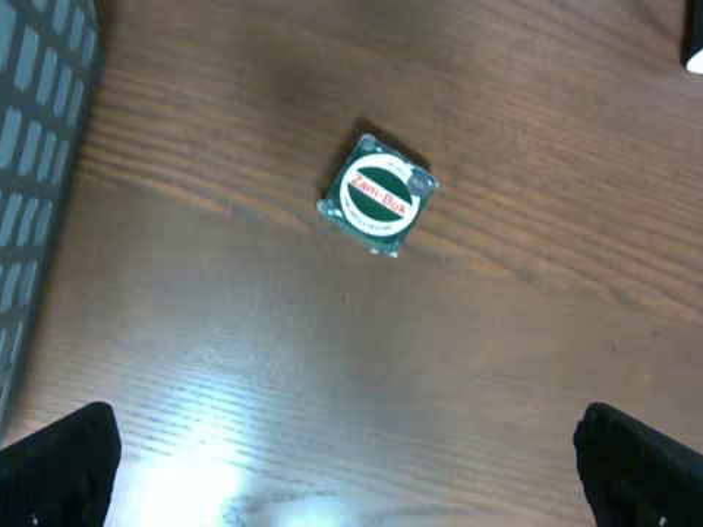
**Question:** Quick sanity check: pixel (402, 28) more than 30 centimetres out from the camera? Reply YES or NO.
**Answer:** YES.

**Question:** Could you estimate how far pixel (138, 223) is from the camera? I need it in cm. No need to be exact. Don't use digits.
**Answer:** Thirty-three centimetres.

**Question:** Report the depth value at pixel (2, 104). I need it in cm. No need to be exact. Don't use digits.
**Answer:** Nineteen centimetres.

**Question:** How far from the camera would you say pixel (377, 436) is? I need it in cm. No need to be exact. Don't use digits.
**Answer:** Thirty-five centimetres.

**Question:** i need the depth for pixel (498, 226)
I need it in cm. No need to be exact. Don't use digits.
**Answer:** Thirty-seven centimetres.

**Question:** Give me the depth of pixel (368, 429). I need it in cm. No need to be exact. Don't use digits.
**Answer:** Thirty-five centimetres.

